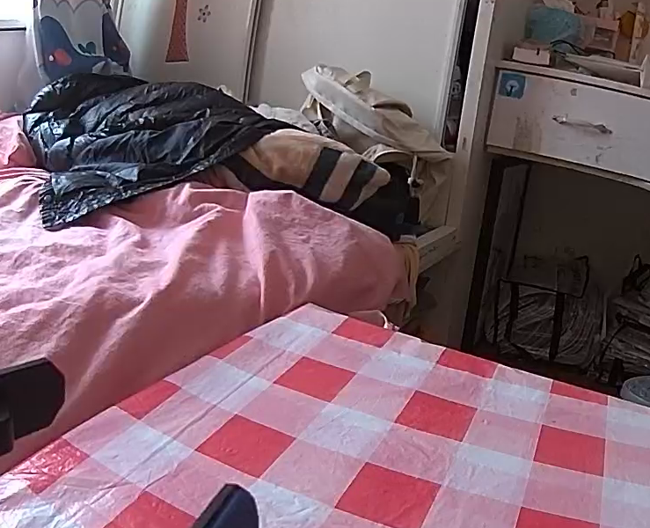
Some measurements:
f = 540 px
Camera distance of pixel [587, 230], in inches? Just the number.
60.6
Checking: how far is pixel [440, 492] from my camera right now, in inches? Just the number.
13.0
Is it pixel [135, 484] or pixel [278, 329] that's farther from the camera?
pixel [278, 329]
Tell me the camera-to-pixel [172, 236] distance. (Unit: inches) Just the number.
26.1
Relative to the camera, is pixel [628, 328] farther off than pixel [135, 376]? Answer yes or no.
Yes.
